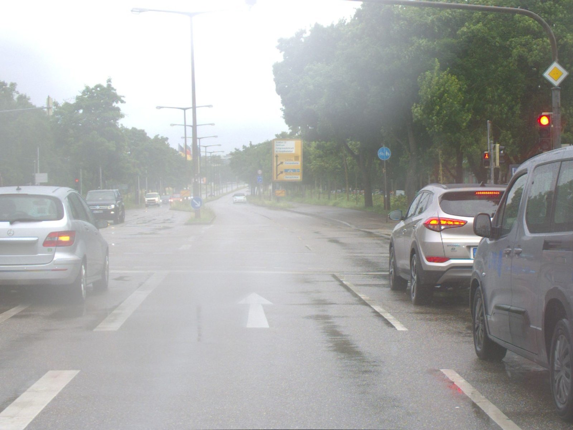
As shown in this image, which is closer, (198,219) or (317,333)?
(317,333)

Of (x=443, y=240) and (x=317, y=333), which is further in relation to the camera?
(x=443, y=240)

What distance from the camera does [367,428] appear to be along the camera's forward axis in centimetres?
790

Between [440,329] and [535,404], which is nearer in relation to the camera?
[535,404]

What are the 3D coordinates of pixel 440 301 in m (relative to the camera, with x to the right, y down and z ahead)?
(1.99, 1.11, 15.81)

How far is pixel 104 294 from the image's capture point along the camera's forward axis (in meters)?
16.2

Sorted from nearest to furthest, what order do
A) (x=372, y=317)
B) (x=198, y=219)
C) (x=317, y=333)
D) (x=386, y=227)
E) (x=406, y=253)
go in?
1. (x=317, y=333)
2. (x=372, y=317)
3. (x=386, y=227)
4. (x=406, y=253)
5. (x=198, y=219)

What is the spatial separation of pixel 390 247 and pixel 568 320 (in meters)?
8.59

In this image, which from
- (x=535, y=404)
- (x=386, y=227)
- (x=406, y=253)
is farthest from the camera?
(x=406, y=253)

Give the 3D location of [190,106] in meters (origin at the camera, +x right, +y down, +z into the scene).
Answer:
(-4.50, -5.02, 57.39)

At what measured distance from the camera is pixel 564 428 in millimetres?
7142

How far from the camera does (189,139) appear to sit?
57818mm

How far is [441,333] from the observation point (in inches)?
518

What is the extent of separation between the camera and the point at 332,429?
7784 millimetres

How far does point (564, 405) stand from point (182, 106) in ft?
167

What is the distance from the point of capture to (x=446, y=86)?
5567 centimetres

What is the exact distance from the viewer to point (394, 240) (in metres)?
15.9

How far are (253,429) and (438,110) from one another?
49.2m

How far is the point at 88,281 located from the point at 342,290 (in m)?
4.44

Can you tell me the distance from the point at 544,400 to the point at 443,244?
8.62 meters

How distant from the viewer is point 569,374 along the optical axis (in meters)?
7.25

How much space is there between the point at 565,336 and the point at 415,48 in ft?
182

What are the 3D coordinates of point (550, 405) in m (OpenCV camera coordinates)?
(1.56, 1.11, 7.22)
